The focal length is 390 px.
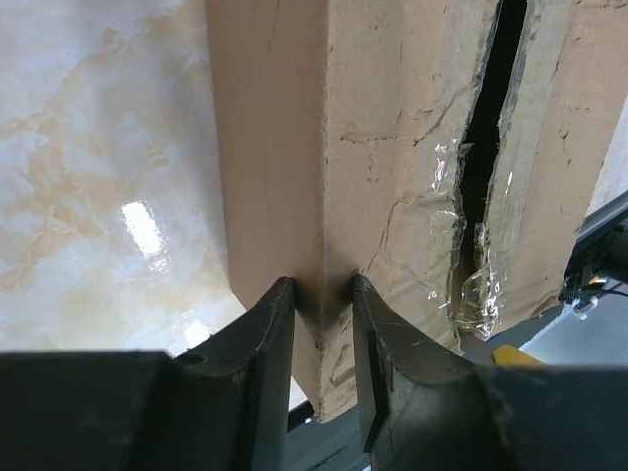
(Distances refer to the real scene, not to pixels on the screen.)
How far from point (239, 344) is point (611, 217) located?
1.807 feet

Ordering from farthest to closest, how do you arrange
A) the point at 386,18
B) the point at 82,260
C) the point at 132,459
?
1. the point at 82,260
2. the point at 386,18
3. the point at 132,459

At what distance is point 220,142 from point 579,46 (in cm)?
15.6

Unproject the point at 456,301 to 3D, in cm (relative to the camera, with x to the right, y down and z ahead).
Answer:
(6.6, 3.1, 18.0)

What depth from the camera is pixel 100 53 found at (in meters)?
0.157

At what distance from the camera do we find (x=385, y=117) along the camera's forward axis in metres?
0.118

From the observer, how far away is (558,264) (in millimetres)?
209

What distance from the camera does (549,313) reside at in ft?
1.575

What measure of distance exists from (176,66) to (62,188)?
7.2 centimetres

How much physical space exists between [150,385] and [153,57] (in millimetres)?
168

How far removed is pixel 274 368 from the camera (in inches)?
3.42

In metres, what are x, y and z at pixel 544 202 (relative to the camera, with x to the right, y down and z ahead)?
(0.106, -0.015, 0.177)

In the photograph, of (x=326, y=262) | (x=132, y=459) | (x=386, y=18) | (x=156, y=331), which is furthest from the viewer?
(x=156, y=331)

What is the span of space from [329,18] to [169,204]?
0.427 feet

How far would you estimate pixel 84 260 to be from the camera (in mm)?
184

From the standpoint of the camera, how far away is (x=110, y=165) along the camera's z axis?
174mm

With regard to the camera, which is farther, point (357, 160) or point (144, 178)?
point (144, 178)

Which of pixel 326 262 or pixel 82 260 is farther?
pixel 82 260

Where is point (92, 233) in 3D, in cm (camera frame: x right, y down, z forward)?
(-10.3, -0.1, 18.1)

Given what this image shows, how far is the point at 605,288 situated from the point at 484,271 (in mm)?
496

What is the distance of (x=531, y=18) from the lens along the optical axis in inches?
5.06

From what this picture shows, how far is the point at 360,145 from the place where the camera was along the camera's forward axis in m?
0.117

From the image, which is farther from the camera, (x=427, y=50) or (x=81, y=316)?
(x=81, y=316)
